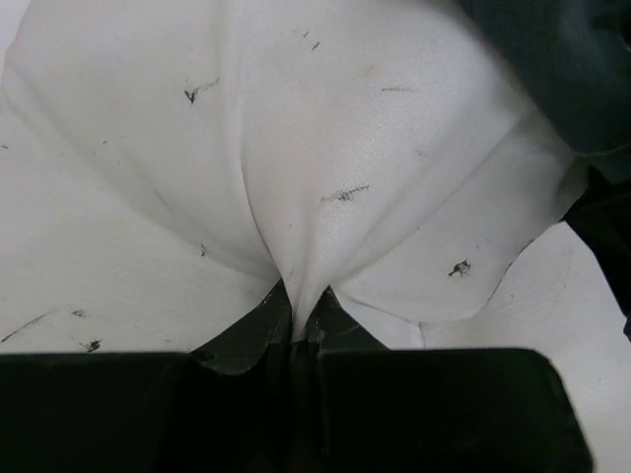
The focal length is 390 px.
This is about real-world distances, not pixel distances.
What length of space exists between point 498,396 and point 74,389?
34mm

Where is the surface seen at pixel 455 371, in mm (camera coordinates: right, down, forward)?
(11, 11, 31)

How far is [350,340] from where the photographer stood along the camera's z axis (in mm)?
82

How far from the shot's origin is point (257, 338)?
0.08 meters

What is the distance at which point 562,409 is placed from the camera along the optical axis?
1.14 inches

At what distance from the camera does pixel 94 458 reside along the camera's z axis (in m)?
0.03

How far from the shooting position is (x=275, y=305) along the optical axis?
107mm

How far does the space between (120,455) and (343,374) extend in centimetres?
1.7

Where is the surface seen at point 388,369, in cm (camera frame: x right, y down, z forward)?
(0.6, 1.1, 3.1)

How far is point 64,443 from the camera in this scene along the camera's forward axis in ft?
0.09

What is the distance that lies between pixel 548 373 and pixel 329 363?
0.060 ft

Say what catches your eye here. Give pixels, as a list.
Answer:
- pillowcase [394,128]
- pillow [325,148]

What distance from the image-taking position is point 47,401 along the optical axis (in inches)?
1.16

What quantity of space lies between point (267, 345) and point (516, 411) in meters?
0.06

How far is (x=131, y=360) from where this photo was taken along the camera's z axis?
3.2cm
